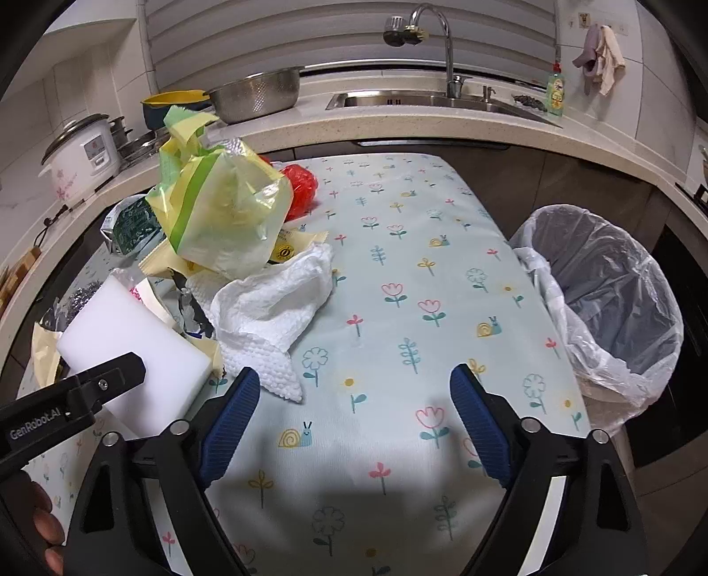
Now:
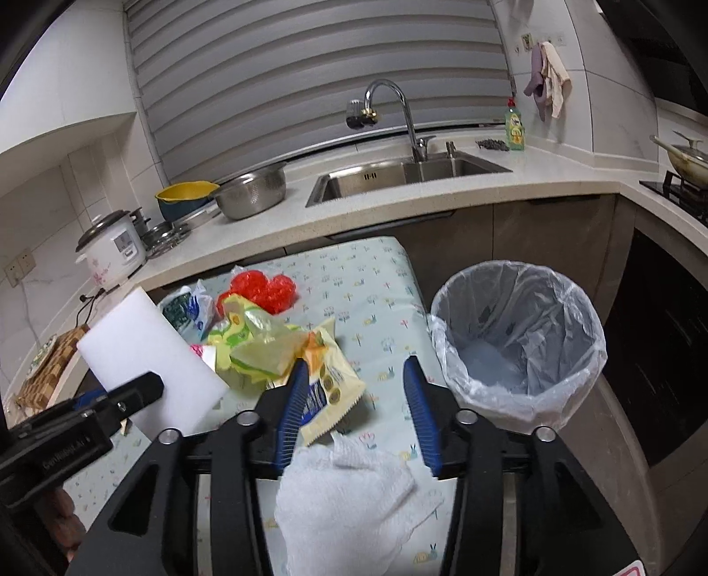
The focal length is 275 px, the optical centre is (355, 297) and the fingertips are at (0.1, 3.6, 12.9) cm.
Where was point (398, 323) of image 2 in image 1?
[483, 252]
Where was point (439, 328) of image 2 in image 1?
[545, 268]
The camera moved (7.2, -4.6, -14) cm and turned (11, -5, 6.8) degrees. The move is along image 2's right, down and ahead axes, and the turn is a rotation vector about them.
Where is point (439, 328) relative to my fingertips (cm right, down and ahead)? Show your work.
In image 1: (545, 268)
Lens distortion: too large to triangulate
Estimated depth: about 31.7 cm
Right of the camera: about 10.0 cm
Down from the camera: about 3.7 cm
Offset = (right, down, depth) - fingertips = (10.0, 3.7, 31.7) - (0.1, 3.6, 12.9) = (9.9, 0.1, 18.8) cm
Between the fingers? no
